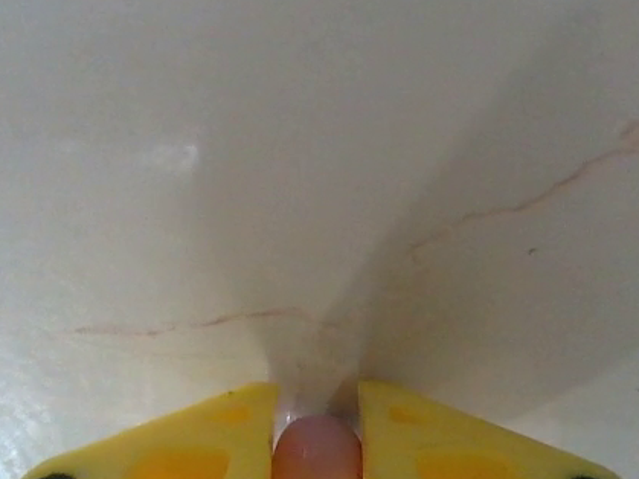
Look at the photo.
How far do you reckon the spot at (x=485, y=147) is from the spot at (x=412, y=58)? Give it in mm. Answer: 13
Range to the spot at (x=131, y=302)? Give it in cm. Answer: 8.8
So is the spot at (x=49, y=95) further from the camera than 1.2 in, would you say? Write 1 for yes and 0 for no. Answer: 1
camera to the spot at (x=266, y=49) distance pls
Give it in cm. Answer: 6.3
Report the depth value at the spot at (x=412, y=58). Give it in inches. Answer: 2.4
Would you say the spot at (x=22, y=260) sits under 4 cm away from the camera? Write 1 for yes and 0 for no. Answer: 0
